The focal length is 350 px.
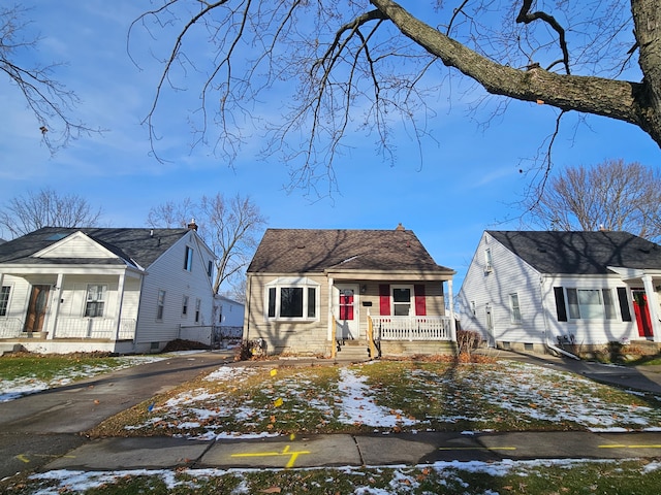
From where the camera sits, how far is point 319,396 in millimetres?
6715

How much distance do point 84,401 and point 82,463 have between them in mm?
3686

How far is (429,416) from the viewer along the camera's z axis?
18.3ft

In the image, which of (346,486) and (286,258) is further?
(286,258)

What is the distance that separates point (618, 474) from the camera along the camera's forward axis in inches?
138

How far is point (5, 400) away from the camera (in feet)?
22.6

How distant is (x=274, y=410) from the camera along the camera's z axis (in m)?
5.74

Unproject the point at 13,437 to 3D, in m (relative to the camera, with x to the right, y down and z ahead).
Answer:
(-4.33, 2.61, 4.77)

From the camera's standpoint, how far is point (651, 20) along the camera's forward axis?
2.54m

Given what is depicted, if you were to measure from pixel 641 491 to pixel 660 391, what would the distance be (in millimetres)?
6872

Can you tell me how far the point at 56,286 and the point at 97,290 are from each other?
60.6 inches

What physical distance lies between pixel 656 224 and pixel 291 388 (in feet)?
96.4

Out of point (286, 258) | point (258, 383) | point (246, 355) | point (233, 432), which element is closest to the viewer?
point (233, 432)

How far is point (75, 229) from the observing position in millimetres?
19766

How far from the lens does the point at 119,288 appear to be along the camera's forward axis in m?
14.9

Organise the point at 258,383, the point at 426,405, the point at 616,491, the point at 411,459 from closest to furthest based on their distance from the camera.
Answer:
the point at 616,491 < the point at 411,459 < the point at 426,405 < the point at 258,383

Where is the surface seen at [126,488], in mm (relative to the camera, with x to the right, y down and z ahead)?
(-1844, 2180, 3154)

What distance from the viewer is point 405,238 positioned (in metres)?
19.4

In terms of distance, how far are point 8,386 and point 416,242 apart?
1663cm

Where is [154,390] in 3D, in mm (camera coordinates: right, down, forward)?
(-3914, 3179, 7754)

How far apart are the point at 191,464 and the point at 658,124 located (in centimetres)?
507

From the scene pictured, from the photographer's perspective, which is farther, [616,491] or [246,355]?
[246,355]

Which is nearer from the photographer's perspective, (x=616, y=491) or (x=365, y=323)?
(x=616, y=491)
